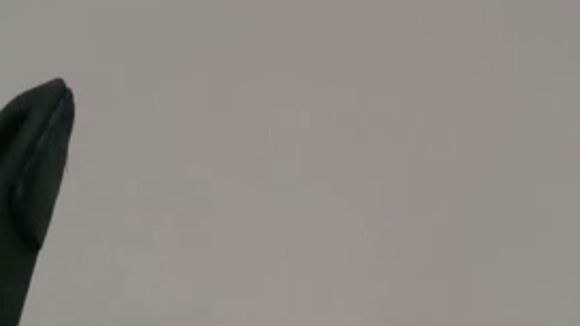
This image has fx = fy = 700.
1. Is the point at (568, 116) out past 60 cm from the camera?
Nope.
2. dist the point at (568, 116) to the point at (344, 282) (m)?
0.199
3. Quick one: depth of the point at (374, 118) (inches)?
18.0
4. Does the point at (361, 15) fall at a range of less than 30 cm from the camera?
Nope.
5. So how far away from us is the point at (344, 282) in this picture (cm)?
37.2
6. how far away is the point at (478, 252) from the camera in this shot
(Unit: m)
0.383
